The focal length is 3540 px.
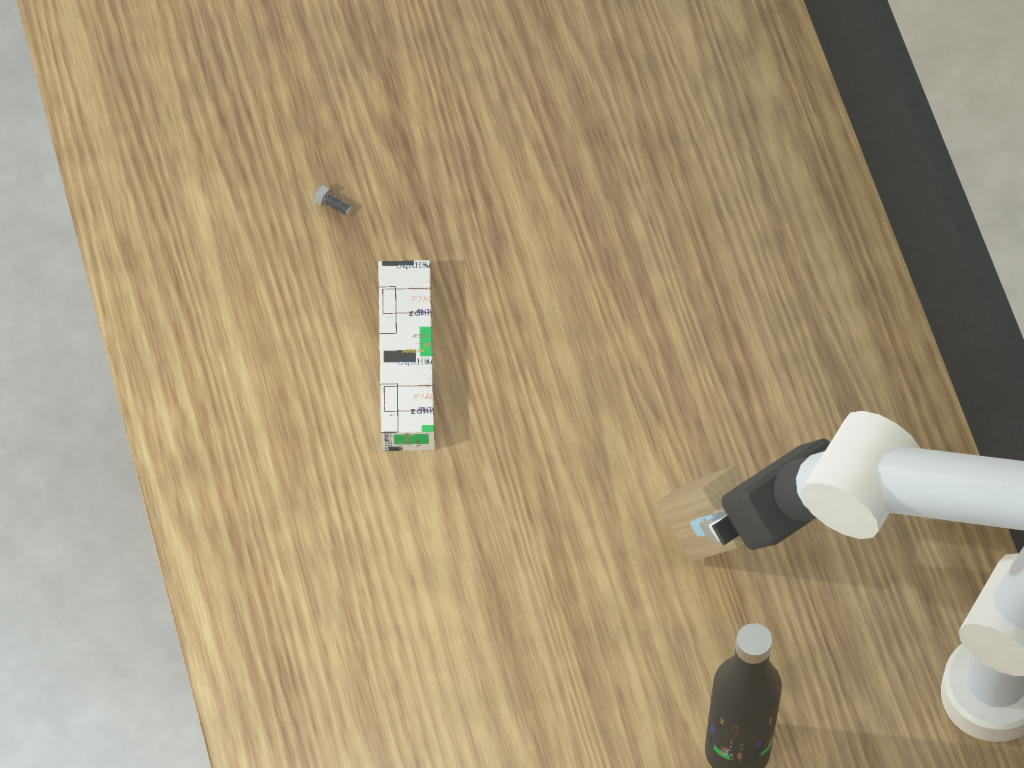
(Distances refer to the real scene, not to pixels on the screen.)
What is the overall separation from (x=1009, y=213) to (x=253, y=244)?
3.684ft

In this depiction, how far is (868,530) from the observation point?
293.8 cm

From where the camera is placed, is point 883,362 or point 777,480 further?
point 883,362

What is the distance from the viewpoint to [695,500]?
3216 millimetres

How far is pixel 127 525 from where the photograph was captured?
398.8cm

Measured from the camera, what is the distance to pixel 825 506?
9.663ft

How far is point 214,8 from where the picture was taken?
360.4 cm

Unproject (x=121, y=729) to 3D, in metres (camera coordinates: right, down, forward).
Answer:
(-0.427, 0.378, 3.865)

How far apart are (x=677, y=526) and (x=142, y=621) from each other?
0.877m

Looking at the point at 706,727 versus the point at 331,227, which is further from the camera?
the point at 331,227

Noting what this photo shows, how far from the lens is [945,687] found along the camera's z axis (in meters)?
3.199

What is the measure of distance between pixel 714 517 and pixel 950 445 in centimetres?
31.3

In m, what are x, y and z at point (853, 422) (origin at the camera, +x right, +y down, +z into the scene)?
(0.285, 0.032, 2.950)

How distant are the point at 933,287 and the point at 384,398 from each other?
535mm

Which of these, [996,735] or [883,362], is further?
[883,362]

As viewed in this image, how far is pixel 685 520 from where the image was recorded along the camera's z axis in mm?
3251

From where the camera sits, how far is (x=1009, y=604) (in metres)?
3.021

